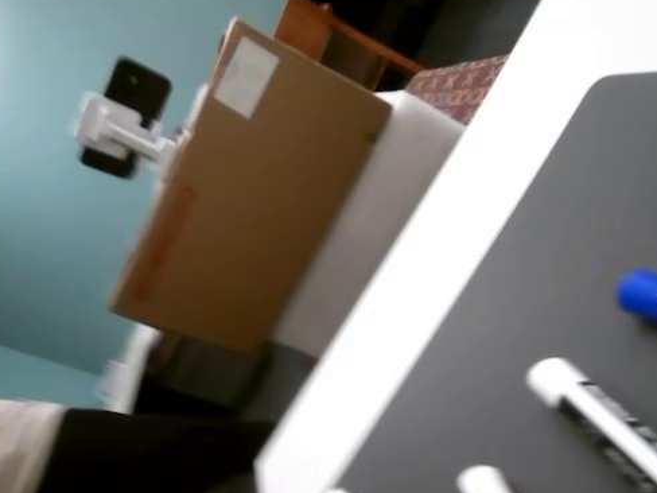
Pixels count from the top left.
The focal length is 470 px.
Point 543,266 and point 555,447: which one is nearer to the camera?
point 555,447
Point 338,241 and point 525,371: which one is nearer to the camera?
point 525,371
Point 12,251 and point 586,329: which one is nearer to the camera?
point 586,329
distance from camera to point 11,363 in centimeters?
around 222.9 centimetres
How far off is point 586,329 from point 338,241 in centimeters?
around 39.6 centimetres
Point 11,363 is how far from point 12,251 in centimeters?
around 58.7 centimetres
